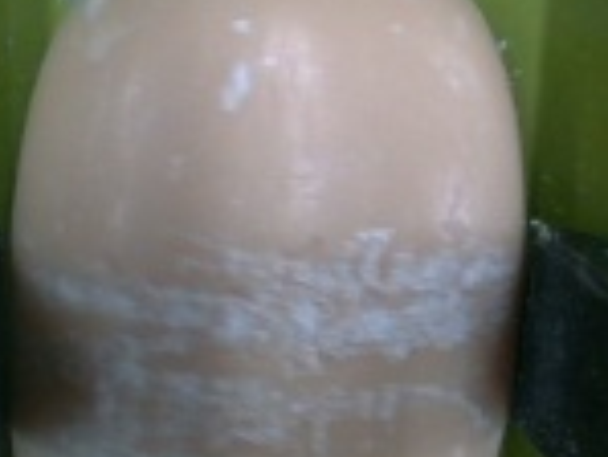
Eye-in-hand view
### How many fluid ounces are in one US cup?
8 fluid ounces

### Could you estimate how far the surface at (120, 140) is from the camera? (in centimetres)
approx. 7.3 centimeters

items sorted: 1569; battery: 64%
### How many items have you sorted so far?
I have sorted 1569 items so far.

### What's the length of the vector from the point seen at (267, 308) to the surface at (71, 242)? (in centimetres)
approx. 1.8 centimeters

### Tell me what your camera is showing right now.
A blurry close-up shows a smooth, rounded, beige object with whitish smears across it, set against green and dark surfaces.

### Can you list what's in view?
There is a rounded beige object with white smears, green surfaces on both sides, and a dark area at the right.

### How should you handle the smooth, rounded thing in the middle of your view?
Grip it gently but securely, as its shiny, smeared surface may be slippery.

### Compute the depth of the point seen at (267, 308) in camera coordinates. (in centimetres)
approx. 7.6 centimeters

